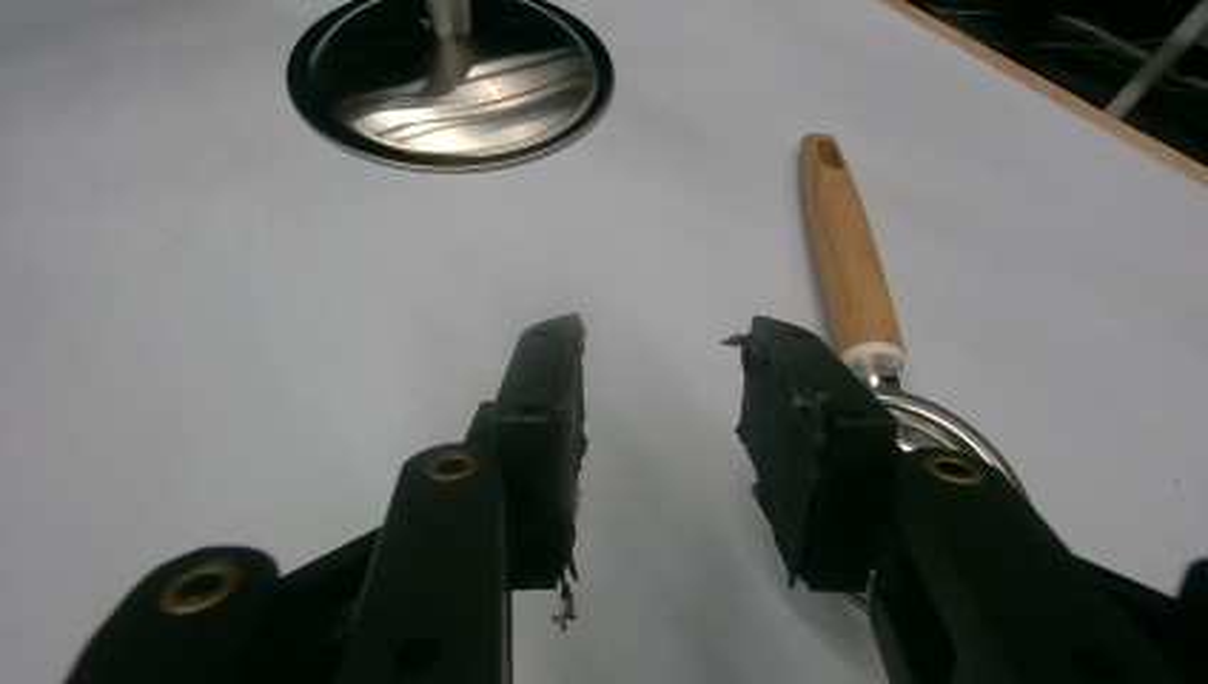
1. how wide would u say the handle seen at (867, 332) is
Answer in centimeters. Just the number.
2.2
